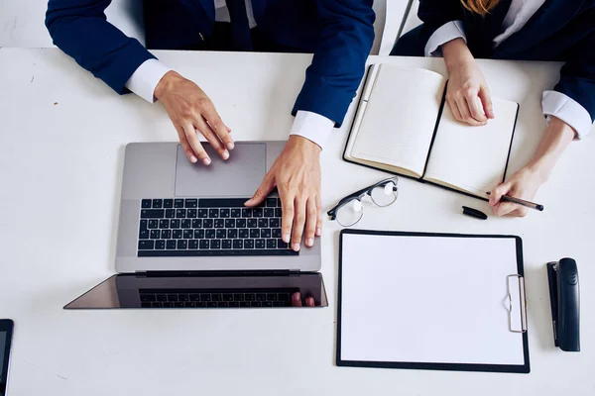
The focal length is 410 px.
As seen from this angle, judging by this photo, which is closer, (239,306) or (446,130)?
(239,306)

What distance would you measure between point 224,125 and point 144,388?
52 cm

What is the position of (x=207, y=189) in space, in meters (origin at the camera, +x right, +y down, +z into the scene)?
(-0.18, -0.02, 0.81)

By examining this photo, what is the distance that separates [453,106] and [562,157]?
0.25 meters

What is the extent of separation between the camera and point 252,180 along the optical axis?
2.69 ft

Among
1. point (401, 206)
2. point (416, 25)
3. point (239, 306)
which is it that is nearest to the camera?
point (239, 306)

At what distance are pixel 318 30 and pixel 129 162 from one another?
61cm

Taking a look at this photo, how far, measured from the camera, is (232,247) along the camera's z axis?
77 cm

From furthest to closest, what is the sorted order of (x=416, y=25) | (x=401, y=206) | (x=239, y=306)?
(x=416, y=25) → (x=401, y=206) → (x=239, y=306)

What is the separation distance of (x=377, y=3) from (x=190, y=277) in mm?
857

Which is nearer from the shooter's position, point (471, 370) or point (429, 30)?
point (471, 370)

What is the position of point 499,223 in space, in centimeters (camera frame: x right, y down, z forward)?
(41, 5, 82)

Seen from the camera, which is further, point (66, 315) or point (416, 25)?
point (416, 25)

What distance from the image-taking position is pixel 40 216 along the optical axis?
0.81 m

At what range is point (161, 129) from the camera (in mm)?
879

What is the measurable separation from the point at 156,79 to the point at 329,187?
17.1 inches

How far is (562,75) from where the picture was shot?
2.99 feet

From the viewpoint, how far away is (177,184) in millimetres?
816

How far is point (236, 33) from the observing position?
1.06 metres

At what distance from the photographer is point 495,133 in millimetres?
866

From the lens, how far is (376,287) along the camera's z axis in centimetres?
77

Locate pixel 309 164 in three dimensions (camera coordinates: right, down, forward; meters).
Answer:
(0.03, -0.07, 0.82)
